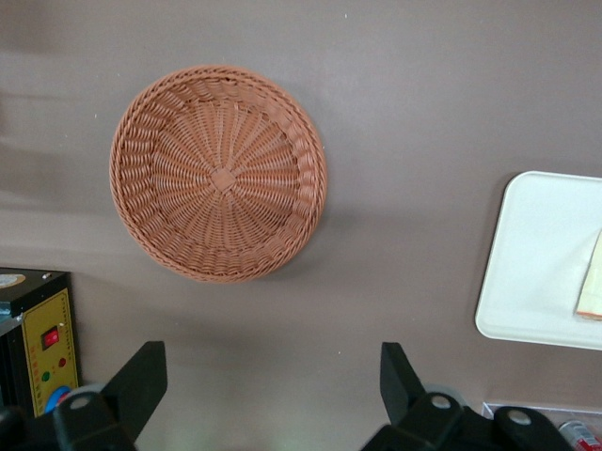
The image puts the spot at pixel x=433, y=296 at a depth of 22.6 in.
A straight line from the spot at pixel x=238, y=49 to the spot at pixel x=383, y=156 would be 9.8 in long.
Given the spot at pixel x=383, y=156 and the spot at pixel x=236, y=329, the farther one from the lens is the spot at pixel x=236, y=329.
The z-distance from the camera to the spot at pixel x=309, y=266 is 22.4 in.
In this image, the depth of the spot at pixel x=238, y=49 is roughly 19.6 in.
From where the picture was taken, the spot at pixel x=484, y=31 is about 18.9 in away.
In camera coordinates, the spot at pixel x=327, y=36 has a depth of 19.3 in.
